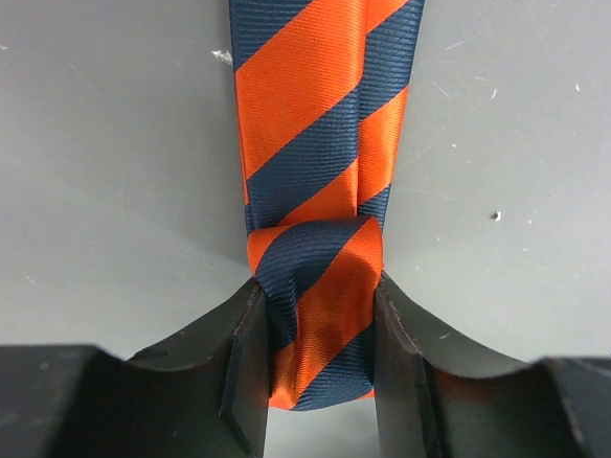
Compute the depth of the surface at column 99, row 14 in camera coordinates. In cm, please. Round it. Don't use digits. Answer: Eleven centimetres
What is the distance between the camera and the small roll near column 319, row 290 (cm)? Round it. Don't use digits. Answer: Twelve centimetres
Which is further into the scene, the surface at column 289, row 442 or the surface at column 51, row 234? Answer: The surface at column 289, row 442
